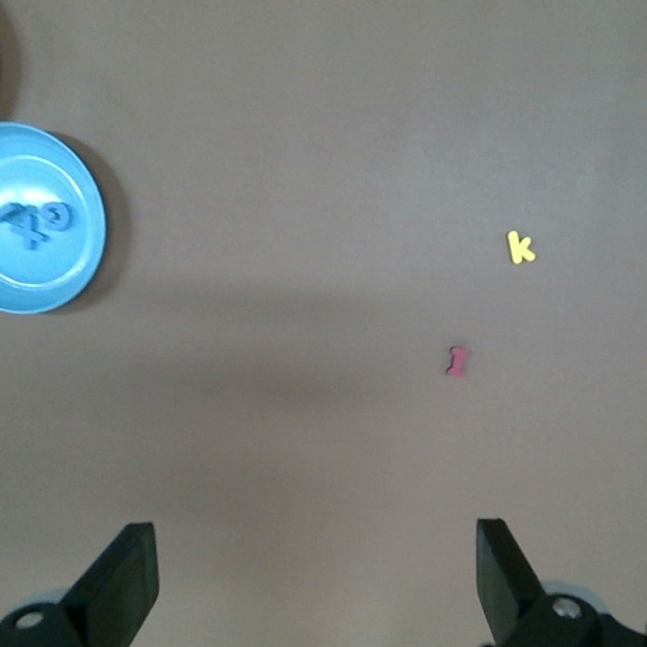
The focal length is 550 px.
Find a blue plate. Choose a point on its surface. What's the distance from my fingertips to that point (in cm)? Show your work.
Where the fingertips would meet: pixel (317, 528), depth ≈ 16.4 cm
Blue plate: pixel (14, 204), depth ≈ 58.6 cm
Ahead = object depth − fingertip depth = 58.6 − 16.4 = 42.2 cm
Right of the fingertips ≈ -35.7 cm
Down from the fingertips ≈ -19.6 cm
Distance = √(ahead² + right² + down²) = √(42.2² + (-35.7)² + (-19.6)²) = 58.6 cm
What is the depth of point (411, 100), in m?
0.55
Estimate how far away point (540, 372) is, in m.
0.58
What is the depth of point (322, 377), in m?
0.60
